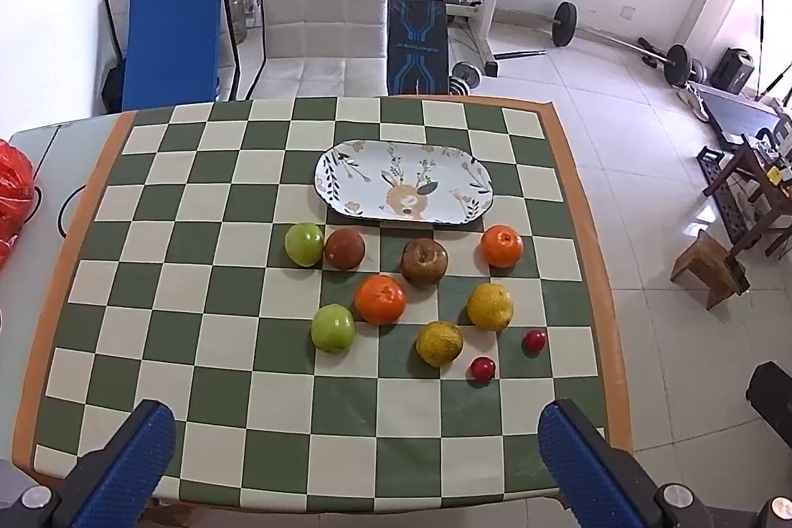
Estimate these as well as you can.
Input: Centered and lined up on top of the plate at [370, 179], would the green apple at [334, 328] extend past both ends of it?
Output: no
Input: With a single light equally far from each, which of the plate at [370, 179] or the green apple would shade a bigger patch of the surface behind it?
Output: the plate
